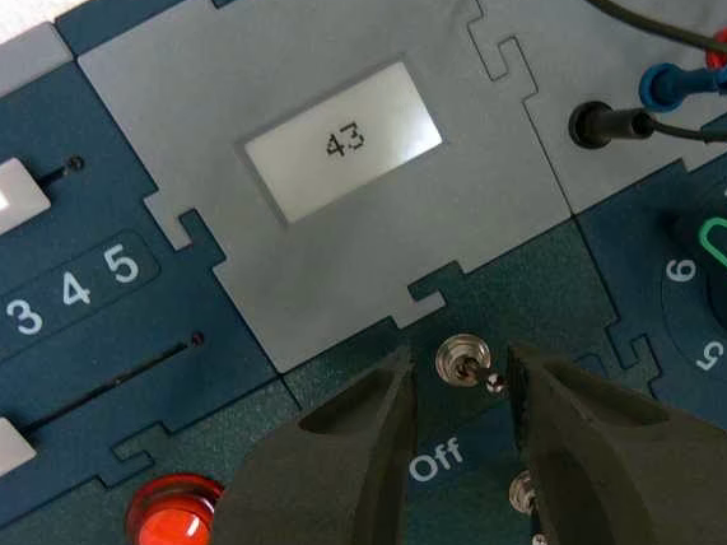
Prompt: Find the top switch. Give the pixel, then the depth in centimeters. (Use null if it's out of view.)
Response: x=465, y=362, 16.4cm

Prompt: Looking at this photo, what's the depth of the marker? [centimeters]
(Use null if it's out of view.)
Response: null

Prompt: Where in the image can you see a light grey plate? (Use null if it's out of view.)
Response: x=194, y=101

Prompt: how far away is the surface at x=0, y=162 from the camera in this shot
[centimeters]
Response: 15.1cm

